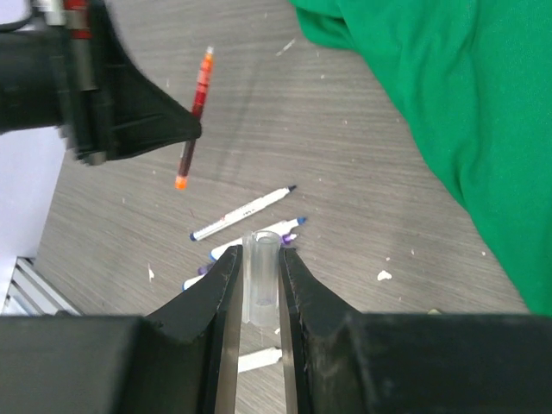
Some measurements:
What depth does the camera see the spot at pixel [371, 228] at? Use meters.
0.287m
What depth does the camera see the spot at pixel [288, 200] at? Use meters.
0.337m
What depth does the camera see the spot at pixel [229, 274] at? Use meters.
0.108m
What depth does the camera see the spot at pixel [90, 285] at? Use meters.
0.511m
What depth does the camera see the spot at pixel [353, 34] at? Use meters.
0.274m
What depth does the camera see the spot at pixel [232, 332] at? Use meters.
0.092m
